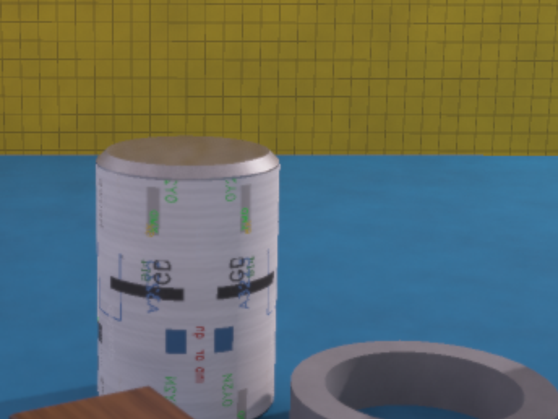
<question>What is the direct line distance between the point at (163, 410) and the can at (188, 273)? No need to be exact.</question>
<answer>9 centimeters</answer>
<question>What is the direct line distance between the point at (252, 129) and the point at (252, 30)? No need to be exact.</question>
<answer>9 centimeters</answer>
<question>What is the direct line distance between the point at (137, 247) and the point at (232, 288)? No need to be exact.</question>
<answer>4 centimeters</answer>
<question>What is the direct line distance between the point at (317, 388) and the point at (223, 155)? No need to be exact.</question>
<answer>10 centimeters</answer>
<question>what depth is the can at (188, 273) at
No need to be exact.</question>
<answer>43 centimeters</answer>
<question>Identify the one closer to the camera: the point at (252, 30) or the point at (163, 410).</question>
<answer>The point at (163, 410)</answer>
